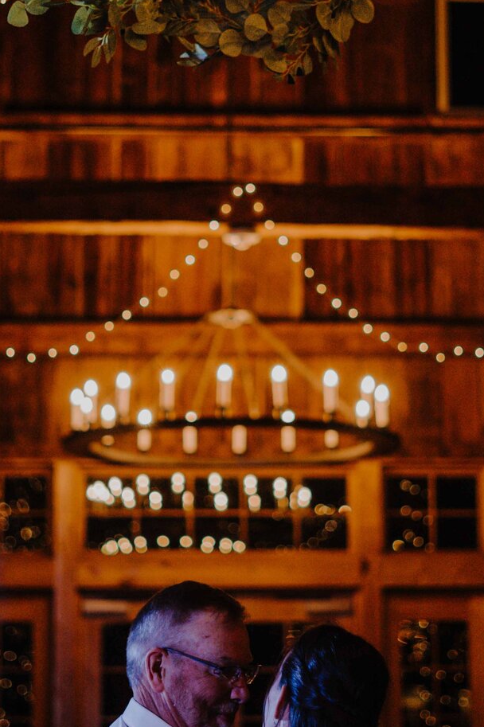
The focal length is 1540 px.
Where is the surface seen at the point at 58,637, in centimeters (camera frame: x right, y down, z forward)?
(-124, 184, 1041)

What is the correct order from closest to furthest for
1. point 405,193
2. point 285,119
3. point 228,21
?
point 228,21
point 405,193
point 285,119

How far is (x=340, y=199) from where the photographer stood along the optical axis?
8028 mm

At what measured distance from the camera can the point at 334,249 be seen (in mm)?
10462

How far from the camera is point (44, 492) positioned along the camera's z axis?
420 inches

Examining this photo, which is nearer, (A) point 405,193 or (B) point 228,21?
(B) point 228,21

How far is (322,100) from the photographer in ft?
32.9

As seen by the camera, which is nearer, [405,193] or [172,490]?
[405,193]

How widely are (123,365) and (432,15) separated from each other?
10.3 feet

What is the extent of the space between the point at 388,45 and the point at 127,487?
3.47 m

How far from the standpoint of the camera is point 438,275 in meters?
10.5

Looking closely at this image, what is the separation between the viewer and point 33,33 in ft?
32.7

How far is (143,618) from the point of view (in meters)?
2.39

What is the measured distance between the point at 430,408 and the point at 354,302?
922 mm

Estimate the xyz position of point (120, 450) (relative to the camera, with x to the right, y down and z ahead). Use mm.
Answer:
(-653, 466, 8295)

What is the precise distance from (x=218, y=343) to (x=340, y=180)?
1396mm

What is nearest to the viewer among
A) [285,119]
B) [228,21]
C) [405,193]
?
[228,21]

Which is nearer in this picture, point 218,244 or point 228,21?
point 228,21

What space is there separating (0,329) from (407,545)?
10.4 ft

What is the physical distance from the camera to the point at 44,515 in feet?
34.9

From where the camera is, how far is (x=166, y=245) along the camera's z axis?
10.4 m

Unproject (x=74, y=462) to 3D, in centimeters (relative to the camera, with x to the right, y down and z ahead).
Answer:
(-115, 68, 1057)

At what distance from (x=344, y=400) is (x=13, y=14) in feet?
26.4
